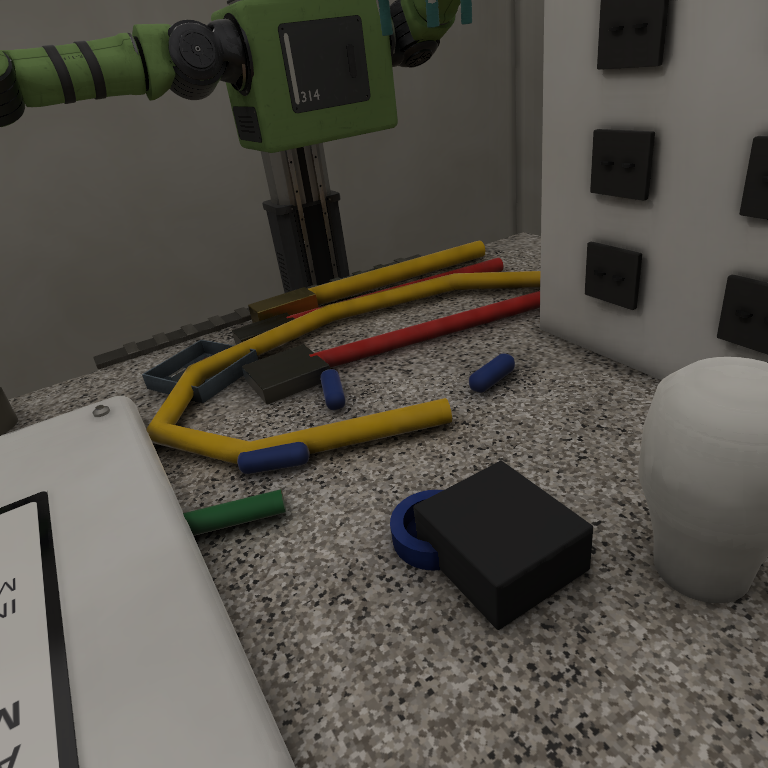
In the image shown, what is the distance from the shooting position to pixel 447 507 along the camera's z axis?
1.612 ft

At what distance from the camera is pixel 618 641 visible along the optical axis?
1.380ft

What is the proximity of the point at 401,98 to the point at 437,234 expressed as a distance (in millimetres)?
575

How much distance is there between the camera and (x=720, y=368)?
1.278 feet

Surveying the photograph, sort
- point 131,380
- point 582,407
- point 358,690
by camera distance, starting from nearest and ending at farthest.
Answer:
point 358,690 → point 582,407 → point 131,380

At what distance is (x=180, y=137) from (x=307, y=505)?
170.2 centimetres

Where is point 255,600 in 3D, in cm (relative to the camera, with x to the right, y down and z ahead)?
(-11.0, 18.6, 49.4)

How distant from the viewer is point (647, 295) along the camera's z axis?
682 millimetres

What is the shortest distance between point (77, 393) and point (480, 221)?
2137 mm

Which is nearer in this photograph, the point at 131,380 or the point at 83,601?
the point at 83,601

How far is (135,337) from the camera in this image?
2055 millimetres

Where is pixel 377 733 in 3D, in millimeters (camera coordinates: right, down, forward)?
(-4, 234, 385)

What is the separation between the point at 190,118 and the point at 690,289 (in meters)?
1.756

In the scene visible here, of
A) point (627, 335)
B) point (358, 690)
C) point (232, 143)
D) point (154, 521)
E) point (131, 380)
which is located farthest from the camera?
point (232, 143)

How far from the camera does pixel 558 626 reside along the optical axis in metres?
0.437

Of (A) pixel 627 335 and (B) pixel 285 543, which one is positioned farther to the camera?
(A) pixel 627 335

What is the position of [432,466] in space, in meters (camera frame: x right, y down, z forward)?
(0.052, 0.089, 0.621)

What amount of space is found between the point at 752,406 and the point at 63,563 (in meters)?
0.542

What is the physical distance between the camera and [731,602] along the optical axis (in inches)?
17.19

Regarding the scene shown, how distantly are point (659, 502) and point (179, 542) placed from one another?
0.390 meters

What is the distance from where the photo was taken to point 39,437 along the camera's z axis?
687 mm

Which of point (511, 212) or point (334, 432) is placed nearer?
point (334, 432)

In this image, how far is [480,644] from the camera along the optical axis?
17.02 inches
